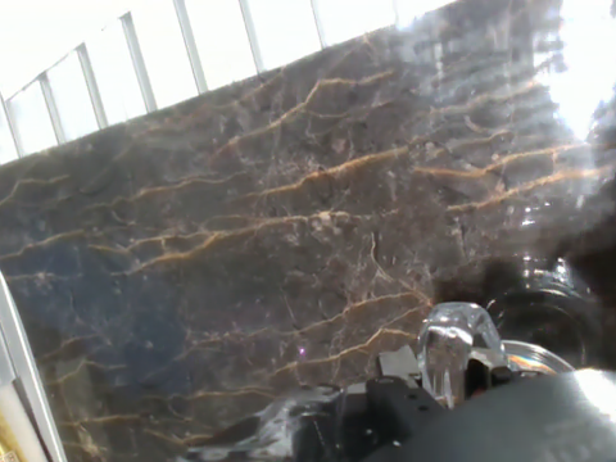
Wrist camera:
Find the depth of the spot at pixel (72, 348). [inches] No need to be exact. 19 inches
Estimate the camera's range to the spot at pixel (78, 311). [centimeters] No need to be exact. 46 centimeters
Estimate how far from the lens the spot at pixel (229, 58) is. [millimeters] 357 millimeters
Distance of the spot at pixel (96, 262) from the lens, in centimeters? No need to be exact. 44 centimeters
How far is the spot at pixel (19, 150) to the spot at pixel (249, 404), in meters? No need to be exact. 0.26 meters
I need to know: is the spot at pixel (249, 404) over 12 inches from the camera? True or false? true
